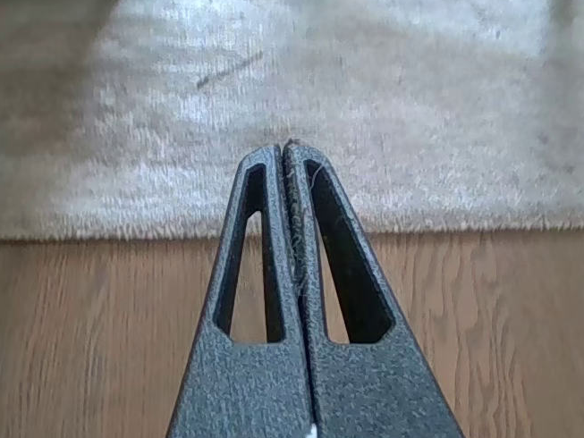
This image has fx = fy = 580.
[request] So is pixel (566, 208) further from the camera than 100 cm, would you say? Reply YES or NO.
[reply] NO
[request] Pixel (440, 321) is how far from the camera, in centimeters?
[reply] Roughly 72.1 cm from the viewpoint.
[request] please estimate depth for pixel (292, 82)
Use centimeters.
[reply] Depth: 83.5 cm.
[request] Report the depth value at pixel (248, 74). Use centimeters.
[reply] Maybe 83.5 cm.
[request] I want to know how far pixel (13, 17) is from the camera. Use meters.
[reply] 0.847 m from the camera.
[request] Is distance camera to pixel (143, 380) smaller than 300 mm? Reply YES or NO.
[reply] NO
